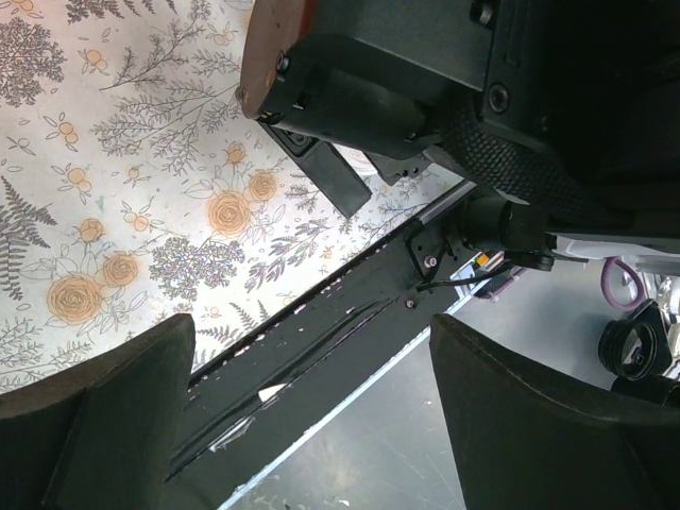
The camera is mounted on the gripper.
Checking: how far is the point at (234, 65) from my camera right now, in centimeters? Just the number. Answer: 40.9
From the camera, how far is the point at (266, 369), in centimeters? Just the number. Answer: 45.2
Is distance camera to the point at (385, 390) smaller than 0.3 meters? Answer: No
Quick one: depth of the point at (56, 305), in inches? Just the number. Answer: 13.9
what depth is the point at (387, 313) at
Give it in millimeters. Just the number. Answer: 516
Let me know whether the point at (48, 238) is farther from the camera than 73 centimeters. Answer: No
